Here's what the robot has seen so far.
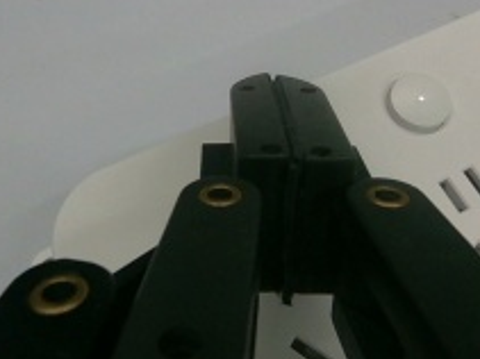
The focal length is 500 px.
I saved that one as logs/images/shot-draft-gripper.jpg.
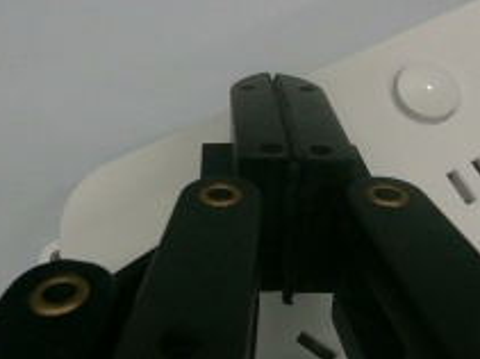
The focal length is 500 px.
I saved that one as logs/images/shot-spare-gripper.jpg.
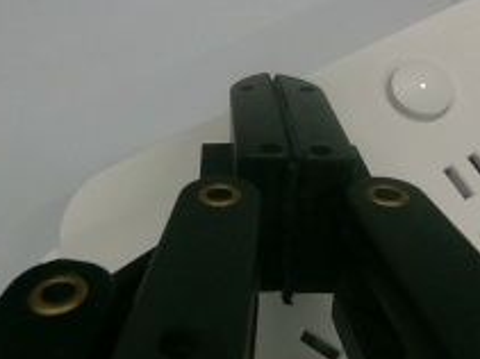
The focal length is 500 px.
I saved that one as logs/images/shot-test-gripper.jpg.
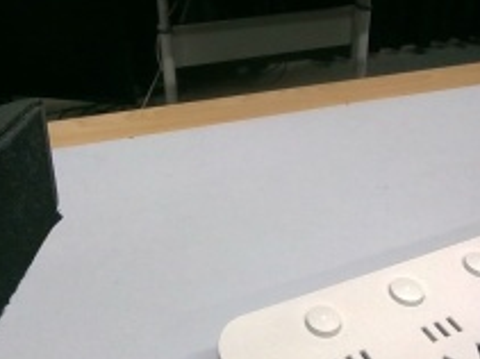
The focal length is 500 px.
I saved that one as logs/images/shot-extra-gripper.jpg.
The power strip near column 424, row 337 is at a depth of 205 mm.
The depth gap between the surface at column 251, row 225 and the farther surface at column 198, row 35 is 1556 mm.
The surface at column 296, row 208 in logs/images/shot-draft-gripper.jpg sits 82 mm from the camera.
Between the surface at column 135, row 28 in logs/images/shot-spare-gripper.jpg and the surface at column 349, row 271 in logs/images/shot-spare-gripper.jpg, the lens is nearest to the surface at column 349, row 271 in logs/images/shot-spare-gripper.jpg.
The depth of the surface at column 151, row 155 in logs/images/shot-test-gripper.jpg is 113 mm.
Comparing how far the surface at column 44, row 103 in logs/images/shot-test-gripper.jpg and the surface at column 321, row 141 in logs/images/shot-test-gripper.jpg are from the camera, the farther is the surface at column 44, row 103 in logs/images/shot-test-gripper.jpg.
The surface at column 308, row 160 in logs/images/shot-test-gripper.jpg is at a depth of 79 mm.
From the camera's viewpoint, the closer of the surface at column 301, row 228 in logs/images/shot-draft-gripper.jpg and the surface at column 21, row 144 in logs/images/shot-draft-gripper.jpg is the surface at column 301, row 228 in logs/images/shot-draft-gripper.jpg.
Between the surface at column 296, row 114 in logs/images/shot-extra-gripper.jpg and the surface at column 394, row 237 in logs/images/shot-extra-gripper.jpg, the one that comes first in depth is the surface at column 394, row 237 in logs/images/shot-extra-gripper.jpg.
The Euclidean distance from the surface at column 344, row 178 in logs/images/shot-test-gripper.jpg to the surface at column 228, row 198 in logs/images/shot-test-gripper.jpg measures 19 mm.
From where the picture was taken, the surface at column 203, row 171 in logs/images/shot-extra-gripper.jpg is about 378 mm away.
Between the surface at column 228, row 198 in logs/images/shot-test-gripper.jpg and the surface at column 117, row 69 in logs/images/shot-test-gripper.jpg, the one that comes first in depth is the surface at column 228, row 198 in logs/images/shot-test-gripper.jpg.
